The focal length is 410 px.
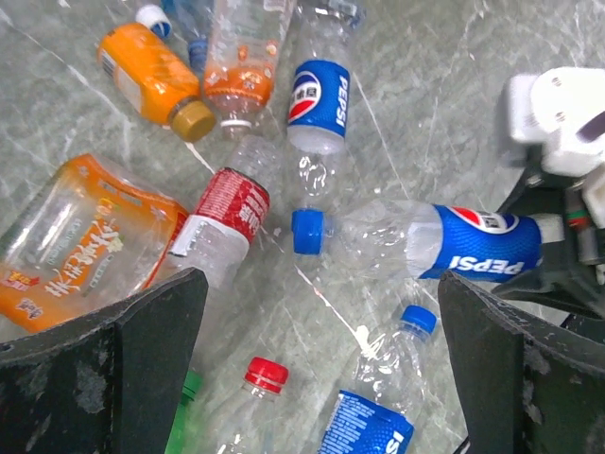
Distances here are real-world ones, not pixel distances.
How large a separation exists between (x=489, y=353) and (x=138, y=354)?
8.5 centimetres

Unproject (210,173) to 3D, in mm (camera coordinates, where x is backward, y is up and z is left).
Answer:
(-416, 53, 91)

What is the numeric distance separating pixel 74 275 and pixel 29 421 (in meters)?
0.296

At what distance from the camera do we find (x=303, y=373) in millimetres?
358

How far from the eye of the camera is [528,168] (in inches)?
7.23

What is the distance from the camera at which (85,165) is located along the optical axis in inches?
13.35

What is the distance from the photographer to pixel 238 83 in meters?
0.392

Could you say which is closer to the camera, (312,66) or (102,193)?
(102,193)

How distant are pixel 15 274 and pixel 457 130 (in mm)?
438

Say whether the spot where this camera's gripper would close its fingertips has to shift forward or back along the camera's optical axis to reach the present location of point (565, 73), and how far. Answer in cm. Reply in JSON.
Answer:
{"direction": "forward", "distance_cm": 2.8}

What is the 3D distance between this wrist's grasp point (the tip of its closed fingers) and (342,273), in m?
0.243

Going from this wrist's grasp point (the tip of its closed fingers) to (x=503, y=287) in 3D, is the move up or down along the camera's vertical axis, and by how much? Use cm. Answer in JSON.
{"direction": "down", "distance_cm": 2.5}

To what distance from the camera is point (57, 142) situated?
0.419 meters

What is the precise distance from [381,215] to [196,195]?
211 mm

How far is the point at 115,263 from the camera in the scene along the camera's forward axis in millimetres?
335

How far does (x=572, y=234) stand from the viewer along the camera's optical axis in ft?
0.662

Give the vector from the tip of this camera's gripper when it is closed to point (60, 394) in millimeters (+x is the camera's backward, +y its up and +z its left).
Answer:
(72, -12, 50)

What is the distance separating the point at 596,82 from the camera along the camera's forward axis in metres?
0.174

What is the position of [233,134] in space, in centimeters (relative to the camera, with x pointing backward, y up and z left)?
(-41.7, 9.2, 6.9)

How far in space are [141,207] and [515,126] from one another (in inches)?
11.00

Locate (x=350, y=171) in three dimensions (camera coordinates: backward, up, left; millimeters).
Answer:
(-425, 58, -51)

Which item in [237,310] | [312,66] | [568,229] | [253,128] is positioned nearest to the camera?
[568,229]

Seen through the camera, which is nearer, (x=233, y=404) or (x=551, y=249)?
(x=551, y=249)

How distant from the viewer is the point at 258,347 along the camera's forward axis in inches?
14.31

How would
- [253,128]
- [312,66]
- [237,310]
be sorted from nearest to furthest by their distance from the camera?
1. [237,310]
2. [312,66]
3. [253,128]

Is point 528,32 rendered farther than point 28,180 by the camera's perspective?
Yes
